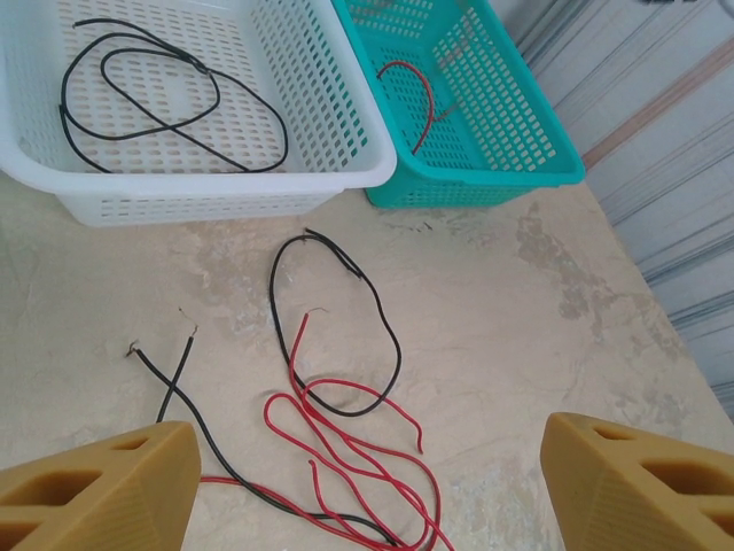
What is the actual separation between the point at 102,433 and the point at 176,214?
0.518ft

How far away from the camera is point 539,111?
1.747 ft

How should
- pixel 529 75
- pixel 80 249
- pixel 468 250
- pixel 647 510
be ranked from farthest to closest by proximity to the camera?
pixel 529 75 → pixel 468 250 → pixel 80 249 → pixel 647 510

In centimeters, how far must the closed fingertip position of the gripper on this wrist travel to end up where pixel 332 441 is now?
26.7

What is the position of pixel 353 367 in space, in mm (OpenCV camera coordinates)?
(-7, 80, 379)

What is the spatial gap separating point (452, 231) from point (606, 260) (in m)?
0.275

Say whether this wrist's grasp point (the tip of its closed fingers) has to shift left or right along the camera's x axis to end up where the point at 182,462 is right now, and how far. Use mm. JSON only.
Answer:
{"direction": "left", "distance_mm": 37}

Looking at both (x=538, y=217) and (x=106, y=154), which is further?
(x=538, y=217)

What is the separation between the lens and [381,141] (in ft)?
1.192

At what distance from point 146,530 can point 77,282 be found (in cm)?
29.1

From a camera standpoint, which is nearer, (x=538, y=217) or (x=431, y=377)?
(x=431, y=377)

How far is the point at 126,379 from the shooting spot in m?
0.298

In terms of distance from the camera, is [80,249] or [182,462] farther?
[80,249]

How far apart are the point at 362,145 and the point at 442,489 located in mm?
293

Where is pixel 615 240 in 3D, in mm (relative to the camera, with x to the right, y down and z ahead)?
(384, -49, 673)

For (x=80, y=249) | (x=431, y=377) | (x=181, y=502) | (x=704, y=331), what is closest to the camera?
(x=181, y=502)

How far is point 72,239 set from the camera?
323 mm

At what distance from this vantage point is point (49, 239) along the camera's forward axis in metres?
0.317

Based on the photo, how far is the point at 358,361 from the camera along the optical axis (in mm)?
384

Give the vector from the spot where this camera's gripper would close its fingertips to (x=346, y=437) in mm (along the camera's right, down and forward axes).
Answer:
(-13, 93, 249)

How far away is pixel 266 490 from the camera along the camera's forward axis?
0.997 ft

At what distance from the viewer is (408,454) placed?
1.198 ft

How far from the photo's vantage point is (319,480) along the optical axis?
325 mm

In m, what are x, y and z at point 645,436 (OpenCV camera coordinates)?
(0.049, 0.029, 0.077)

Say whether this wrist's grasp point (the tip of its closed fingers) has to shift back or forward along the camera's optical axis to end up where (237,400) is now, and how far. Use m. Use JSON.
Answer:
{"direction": "forward", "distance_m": 0.231}

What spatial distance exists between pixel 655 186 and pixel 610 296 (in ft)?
0.754

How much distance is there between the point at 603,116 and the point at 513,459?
60.9 cm
